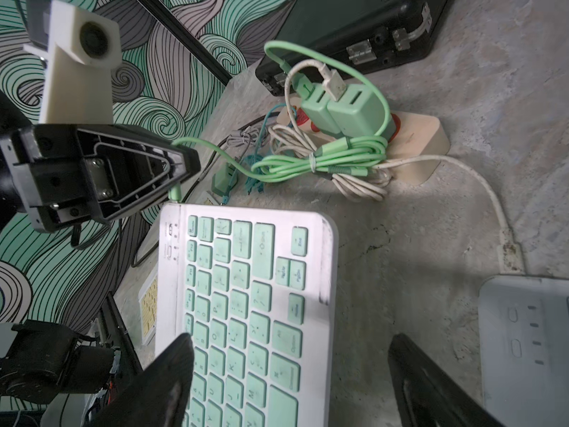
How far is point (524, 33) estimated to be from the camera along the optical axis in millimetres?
199

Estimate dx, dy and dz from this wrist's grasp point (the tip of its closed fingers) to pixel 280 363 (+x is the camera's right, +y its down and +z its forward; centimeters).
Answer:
(-0.4, 2.5, 3.4)

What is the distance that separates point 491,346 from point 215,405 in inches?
6.65

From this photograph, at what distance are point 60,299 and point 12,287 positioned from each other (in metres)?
0.087

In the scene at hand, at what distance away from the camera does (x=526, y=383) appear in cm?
11.8

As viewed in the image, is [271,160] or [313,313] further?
[271,160]

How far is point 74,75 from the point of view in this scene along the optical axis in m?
0.174

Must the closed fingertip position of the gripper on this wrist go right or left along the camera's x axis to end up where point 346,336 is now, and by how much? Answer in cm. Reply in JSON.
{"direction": "right", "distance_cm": 4.6}

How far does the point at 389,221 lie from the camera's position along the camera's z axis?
207 mm

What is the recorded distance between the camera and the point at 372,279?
195 mm

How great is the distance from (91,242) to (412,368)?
0.759 m

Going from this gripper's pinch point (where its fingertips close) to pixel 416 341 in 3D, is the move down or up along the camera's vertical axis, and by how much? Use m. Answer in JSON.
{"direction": "down", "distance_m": 0.029}

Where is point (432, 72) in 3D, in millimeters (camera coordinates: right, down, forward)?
(155, -137, 247)

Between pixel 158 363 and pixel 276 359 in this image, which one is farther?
pixel 276 359

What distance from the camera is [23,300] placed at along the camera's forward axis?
1.803 feet

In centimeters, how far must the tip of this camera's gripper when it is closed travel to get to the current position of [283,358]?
4.0

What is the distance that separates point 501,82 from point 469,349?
0.197 m

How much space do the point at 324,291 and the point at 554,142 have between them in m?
0.181

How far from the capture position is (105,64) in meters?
0.181

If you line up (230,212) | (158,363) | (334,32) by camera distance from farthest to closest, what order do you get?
(334,32) → (230,212) → (158,363)

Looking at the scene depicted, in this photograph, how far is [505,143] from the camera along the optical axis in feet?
0.569

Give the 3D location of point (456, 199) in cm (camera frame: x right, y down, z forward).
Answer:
(13.0, -1.0, 17.9)

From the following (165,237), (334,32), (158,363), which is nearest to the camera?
(158,363)

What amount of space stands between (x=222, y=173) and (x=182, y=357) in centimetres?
36.3

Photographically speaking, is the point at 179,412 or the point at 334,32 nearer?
the point at 179,412

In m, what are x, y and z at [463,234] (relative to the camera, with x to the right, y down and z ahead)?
(0.126, 0.014, 0.167)

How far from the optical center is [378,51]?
0.273 m
